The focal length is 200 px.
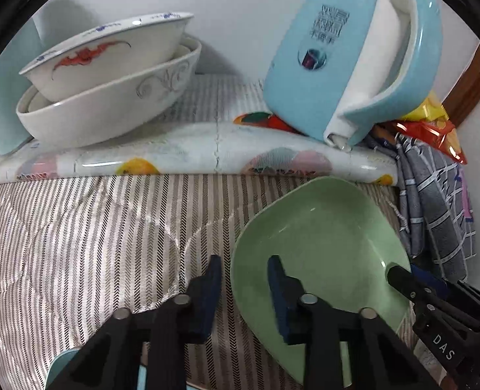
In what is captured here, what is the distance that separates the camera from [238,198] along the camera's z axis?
0.159m

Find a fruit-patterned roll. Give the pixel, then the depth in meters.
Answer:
(188, 152), 0.145 meters

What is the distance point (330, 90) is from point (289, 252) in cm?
14.5

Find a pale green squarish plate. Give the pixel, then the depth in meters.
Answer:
(323,244), 0.145 meters

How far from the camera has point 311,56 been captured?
142mm

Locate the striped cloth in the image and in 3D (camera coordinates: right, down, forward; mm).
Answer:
[100, 244], at (-103, 35, 119)

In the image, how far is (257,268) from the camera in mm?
125

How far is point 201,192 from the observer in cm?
15.5

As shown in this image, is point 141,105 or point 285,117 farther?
point 285,117

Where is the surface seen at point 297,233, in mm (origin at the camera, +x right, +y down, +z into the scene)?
(43, 29, 145)

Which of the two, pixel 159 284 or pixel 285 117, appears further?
pixel 285 117

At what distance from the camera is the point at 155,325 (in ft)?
0.189

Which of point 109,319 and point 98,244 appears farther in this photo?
point 98,244

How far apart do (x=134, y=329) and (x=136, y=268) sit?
0.220ft

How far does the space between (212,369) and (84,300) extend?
10.1 cm

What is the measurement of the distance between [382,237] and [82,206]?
0.257m

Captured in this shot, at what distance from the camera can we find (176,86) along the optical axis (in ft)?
0.451

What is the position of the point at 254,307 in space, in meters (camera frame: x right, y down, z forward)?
(0.009, 0.070, 0.112)

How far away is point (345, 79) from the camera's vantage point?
0.137 meters

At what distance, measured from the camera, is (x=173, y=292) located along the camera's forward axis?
0.378ft
